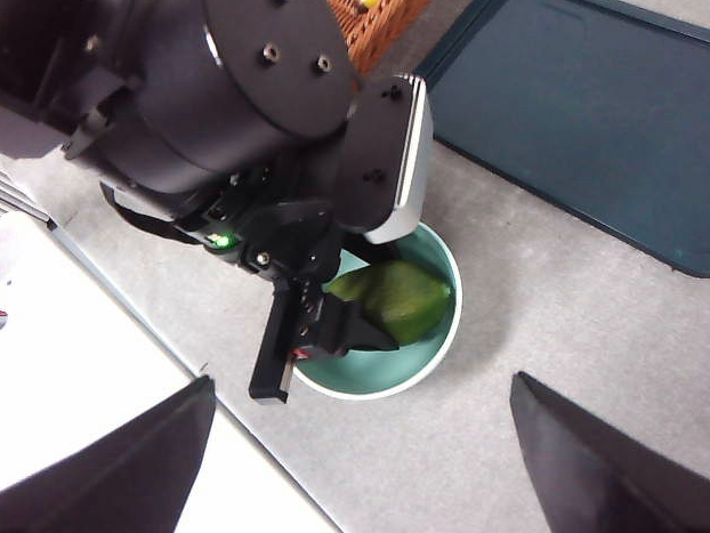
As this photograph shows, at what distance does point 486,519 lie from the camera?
11.77 inches

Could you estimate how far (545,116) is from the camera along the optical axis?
375mm

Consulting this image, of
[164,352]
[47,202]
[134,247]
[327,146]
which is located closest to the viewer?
[327,146]

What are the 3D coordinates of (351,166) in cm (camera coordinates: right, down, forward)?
(-0.1, -3.5, 17.7)

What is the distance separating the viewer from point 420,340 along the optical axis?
33.1cm

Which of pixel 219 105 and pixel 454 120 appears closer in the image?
pixel 219 105

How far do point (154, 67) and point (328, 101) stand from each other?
0.171 ft

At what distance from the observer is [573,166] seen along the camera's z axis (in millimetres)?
354

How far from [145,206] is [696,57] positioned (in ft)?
1.23

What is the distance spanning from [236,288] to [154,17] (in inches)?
11.32

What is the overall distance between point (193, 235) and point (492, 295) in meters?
0.21

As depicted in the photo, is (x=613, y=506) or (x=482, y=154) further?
(x=482, y=154)

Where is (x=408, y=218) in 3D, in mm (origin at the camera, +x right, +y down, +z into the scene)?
(18, -16, 169)

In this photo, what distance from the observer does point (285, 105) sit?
0.494ft

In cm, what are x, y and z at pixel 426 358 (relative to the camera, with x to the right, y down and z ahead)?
(4.3, 5.6, 31.2)

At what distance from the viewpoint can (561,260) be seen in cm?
33.7

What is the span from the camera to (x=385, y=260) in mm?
327

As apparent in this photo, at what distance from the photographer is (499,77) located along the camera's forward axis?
39.9 centimetres

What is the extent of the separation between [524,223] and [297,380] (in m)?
0.19

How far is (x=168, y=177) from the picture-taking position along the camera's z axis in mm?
169

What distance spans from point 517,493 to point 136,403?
0.931 feet

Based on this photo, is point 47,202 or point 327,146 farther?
point 47,202

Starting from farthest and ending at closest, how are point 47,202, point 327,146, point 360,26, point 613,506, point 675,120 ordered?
point 47,202
point 360,26
point 675,120
point 327,146
point 613,506
